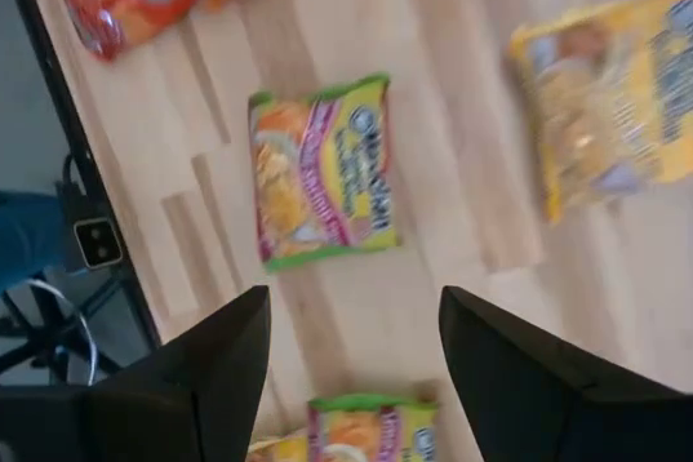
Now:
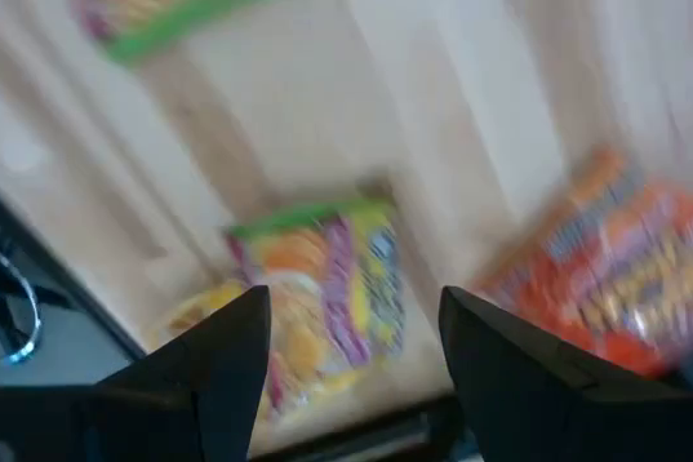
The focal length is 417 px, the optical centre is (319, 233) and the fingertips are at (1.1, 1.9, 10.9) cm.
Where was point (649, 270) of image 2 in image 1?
out of view
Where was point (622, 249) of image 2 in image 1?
out of view
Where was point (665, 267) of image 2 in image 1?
out of view
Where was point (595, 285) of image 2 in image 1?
out of view
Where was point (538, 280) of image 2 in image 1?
out of view
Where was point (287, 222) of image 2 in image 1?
[355, 404]
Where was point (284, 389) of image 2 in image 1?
out of view
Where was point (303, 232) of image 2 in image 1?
[366, 417]
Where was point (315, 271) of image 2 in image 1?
[368, 451]
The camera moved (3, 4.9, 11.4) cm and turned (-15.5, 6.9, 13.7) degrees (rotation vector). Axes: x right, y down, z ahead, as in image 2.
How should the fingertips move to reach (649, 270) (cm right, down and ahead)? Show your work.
Same point in image 1: out of view, so can't triangulate
Estimated depth ≈ 26.4 cm
Right of the camera ≈ 21.2 cm
Down from the camera ≈ 2.4 cm
Offset = (right, down, depth) - fingertips = (21.2, 2.4, 26.4) - (1.1, 1.9, 10.9) = (20.1, 0.5, 15.5) cm
Is that point where the fingertips would close? no
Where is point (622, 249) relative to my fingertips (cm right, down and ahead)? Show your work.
Same point in image 1: out of view, so can't triangulate
Estimated depth ≈ 26.9 cm
Right of the camera ≈ 19.8 cm
Down from the camera ≈ 1.1 cm
Offset = (right, down, depth) - fingertips = (19.8, 1.1, 26.9) - (1.1, 1.9, 10.9) = (18.7, -0.8, 16.0) cm
Is that point where the fingertips would close? no
